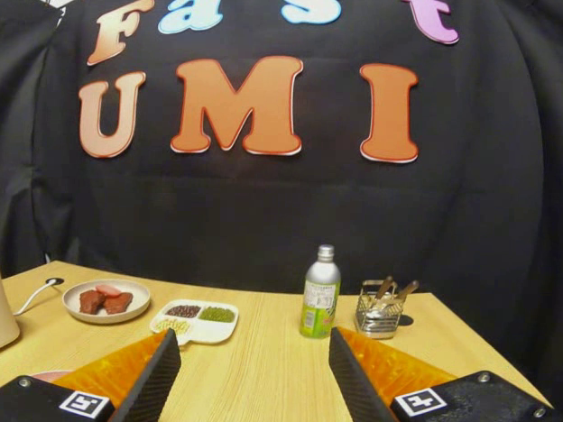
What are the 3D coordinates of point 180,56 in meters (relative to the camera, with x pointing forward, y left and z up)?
(0.795, 0.314, 0.576)

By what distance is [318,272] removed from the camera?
470mm

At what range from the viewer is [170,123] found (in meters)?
0.812

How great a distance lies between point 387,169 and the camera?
2.427ft

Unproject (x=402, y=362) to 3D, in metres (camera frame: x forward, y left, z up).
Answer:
(0.101, -0.052, -0.072)

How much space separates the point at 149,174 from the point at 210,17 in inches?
25.71

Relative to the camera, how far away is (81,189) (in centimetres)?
90.4

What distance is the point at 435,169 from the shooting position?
724 mm

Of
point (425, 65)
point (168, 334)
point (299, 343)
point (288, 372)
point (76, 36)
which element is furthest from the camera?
point (76, 36)

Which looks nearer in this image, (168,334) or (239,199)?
(168,334)

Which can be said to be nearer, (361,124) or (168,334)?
(168,334)

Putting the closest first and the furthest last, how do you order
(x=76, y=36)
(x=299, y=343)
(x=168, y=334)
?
(x=168, y=334), (x=299, y=343), (x=76, y=36)

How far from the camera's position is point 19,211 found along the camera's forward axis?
833 mm

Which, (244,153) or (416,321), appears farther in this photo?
(244,153)

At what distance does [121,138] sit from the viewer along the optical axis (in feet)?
2.769

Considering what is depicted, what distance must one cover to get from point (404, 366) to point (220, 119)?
805 mm

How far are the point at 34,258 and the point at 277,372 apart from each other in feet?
3.717

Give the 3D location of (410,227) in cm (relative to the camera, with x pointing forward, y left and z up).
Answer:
(74.6, -34.7, -5.1)

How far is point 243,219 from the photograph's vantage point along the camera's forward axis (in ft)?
2.626

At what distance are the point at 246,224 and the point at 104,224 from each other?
0.525 m

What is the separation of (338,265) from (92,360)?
0.636 metres

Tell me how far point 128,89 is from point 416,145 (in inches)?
36.26

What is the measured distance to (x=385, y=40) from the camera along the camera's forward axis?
708mm
